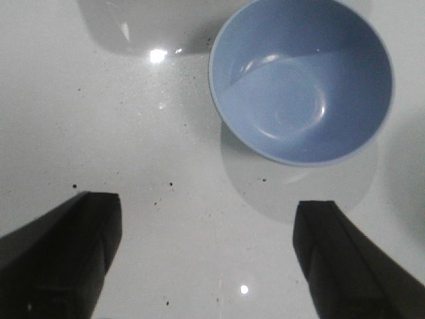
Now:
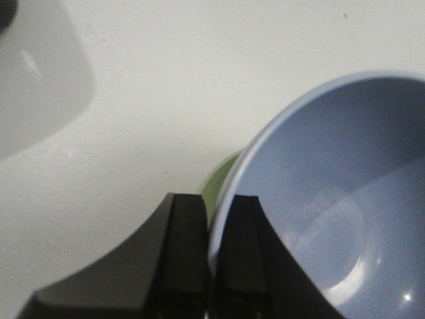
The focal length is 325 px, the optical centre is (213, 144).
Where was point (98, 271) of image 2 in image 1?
on the gripper
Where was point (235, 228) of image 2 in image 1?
on the gripper
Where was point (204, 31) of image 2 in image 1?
out of view
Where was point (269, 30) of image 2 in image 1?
out of view
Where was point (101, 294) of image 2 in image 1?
on the gripper
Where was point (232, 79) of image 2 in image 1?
out of view
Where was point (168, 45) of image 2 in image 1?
out of view
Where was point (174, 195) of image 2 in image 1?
on the gripper
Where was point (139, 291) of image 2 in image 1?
on the gripper
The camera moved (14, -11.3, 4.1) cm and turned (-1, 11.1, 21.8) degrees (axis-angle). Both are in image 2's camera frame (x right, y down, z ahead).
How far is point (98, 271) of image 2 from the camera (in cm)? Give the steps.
In image 1: it moves with the camera, so can't triangulate
Depth by eye ≈ 7.2 cm
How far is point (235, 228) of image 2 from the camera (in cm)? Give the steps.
In image 1: it moves with the camera, so can't triangulate
Depth by eye ≈ 9.4 cm
